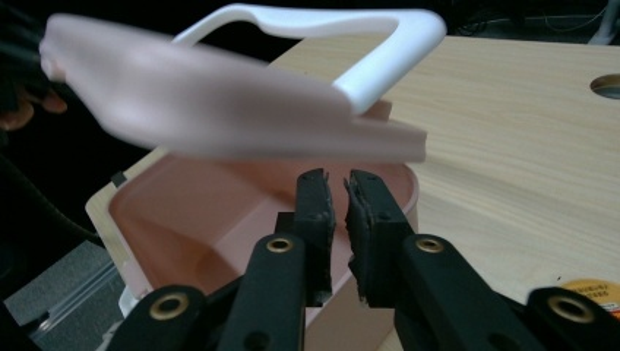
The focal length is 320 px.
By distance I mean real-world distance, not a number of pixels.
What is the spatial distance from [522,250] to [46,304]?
158.8cm

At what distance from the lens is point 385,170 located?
216 millimetres

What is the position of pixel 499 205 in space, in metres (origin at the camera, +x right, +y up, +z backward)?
(0.178, -0.029, -0.296)

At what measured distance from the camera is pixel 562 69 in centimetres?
39.5

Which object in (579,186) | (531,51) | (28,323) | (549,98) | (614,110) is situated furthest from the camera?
(28,323)

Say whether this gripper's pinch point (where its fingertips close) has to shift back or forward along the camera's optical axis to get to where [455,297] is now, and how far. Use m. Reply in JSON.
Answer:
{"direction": "back", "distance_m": 0.059}

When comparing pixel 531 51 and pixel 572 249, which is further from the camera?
pixel 531 51

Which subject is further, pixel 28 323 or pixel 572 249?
pixel 28 323

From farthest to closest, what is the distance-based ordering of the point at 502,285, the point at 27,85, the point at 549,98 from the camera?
the point at 549,98, the point at 502,285, the point at 27,85

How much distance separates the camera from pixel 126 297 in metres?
0.223

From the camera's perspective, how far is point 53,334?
1.111m

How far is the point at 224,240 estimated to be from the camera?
14.37 inches

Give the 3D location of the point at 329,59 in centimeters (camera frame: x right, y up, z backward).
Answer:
(3.9, 22.0, -60.2)

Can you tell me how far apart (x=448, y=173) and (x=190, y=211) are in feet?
0.895

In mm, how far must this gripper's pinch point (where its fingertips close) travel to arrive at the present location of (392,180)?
112

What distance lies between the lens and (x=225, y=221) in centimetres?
36.1

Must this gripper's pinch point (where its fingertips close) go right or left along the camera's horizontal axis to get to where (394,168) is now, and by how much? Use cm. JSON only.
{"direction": "right", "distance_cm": 4.6}

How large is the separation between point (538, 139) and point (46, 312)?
160.2 centimetres

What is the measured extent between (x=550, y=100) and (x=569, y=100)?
1.7 cm

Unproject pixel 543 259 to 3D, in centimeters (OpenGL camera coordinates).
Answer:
(18.8, -6.8, -25.3)

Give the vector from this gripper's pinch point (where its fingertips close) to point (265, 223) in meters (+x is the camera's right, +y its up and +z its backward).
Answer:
(-0.059, -0.048, -0.252)

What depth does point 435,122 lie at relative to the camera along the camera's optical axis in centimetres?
39.8

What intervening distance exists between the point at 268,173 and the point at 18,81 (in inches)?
8.82

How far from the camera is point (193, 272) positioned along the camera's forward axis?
0.343 metres

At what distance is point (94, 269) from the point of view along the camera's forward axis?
4.162 feet

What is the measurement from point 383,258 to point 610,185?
1.050ft

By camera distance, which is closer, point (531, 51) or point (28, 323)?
point (531, 51)
